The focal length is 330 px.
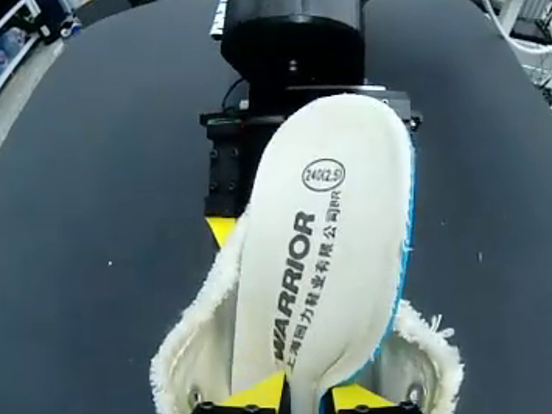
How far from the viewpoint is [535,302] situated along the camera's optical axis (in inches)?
6.62

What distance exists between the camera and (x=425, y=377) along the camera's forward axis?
0.082 metres

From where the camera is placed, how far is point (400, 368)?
0.285ft

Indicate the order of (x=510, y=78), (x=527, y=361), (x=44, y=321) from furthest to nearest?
(x=510, y=78) → (x=44, y=321) → (x=527, y=361)

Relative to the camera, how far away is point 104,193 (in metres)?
0.255

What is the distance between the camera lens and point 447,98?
265mm

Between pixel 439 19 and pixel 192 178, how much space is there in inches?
14.42

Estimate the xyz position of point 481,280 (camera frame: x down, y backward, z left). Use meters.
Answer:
(0.045, -0.182, -0.135)

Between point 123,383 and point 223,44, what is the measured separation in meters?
0.207

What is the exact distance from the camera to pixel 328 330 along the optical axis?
9.3cm

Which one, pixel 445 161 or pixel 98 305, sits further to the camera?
pixel 445 161

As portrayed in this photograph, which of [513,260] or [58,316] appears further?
[58,316]

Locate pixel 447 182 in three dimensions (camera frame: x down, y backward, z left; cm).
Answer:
(-2.1, -22.1, -12.5)

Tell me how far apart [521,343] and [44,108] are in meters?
0.568

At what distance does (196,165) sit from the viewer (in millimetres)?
253

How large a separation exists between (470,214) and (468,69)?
18.7cm

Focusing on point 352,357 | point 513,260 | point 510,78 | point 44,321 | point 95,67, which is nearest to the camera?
point 352,357

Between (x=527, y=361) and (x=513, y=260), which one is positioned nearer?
(x=527, y=361)

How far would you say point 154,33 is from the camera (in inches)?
15.34

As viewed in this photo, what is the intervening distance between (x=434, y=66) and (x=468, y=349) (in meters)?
0.271

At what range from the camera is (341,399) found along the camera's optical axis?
7.8cm

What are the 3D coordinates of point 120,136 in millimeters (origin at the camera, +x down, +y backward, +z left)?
(-72, -287, 149)

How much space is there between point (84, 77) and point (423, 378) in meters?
0.480
